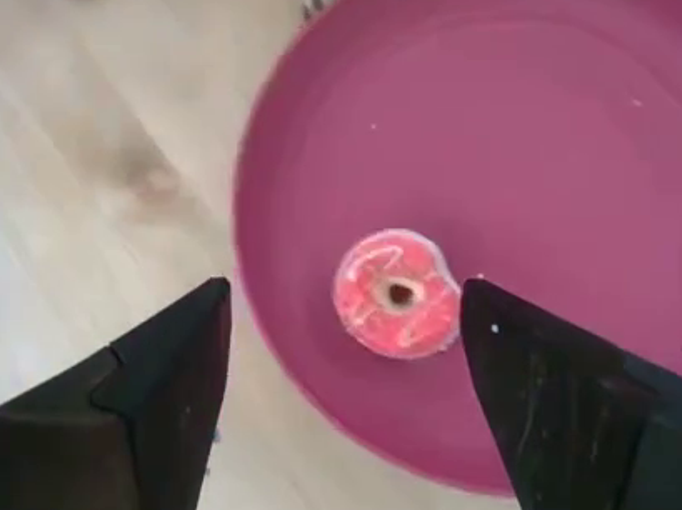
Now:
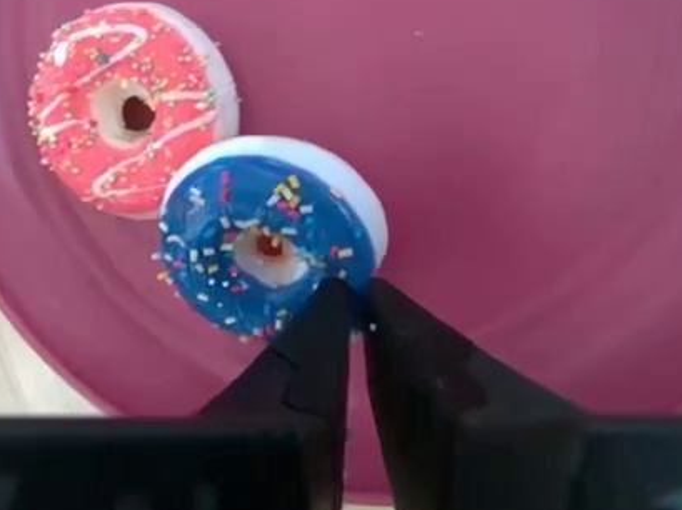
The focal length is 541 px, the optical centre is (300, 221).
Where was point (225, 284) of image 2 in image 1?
hidden
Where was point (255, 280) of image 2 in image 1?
hidden
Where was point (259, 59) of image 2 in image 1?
[458, 240]
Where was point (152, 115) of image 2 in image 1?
[412, 292]
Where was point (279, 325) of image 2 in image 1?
on the gripper
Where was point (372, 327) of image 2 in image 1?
on the gripper
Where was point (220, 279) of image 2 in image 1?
hidden
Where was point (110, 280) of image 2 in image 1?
[408, 406]
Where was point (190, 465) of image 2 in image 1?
on the gripper
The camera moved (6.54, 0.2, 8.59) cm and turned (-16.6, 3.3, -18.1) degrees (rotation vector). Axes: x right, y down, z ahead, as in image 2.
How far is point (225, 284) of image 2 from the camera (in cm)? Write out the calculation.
Match in image 1: hidden, so can't triangulate
Estimated depth ~ 11.3 cm
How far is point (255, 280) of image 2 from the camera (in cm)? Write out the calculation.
Match in image 1: hidden, so can't triangulate
Estimated depth ~ 11.4 cm
